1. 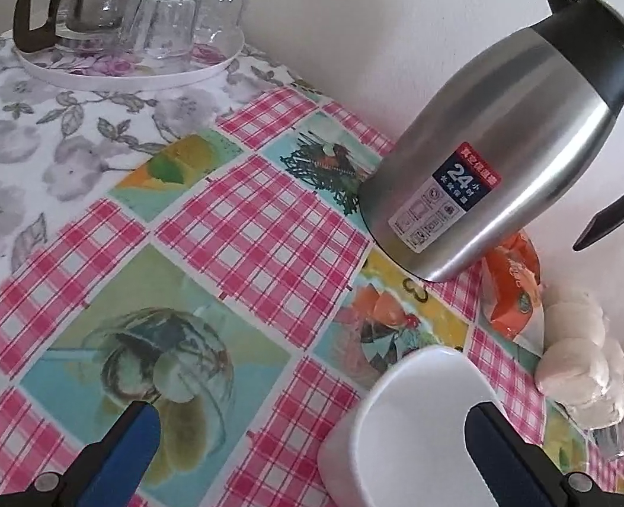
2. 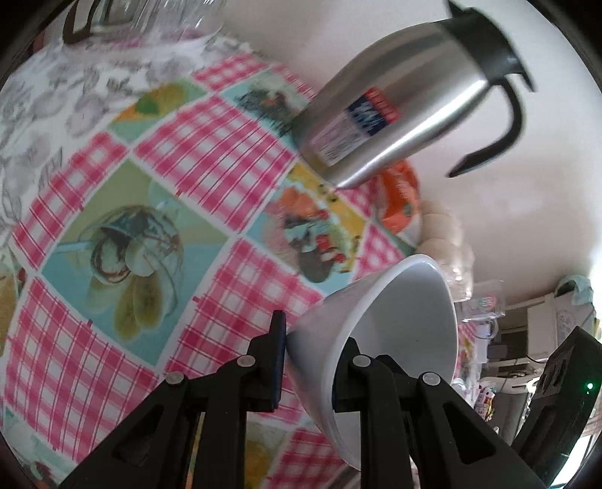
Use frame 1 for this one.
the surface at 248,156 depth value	29.2 cm.
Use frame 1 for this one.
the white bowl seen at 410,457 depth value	20.5 cm.
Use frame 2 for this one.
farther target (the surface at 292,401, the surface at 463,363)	The surface at 463,363.
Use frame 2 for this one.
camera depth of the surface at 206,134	18.2 cm.
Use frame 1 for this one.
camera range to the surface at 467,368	18.6 cm.
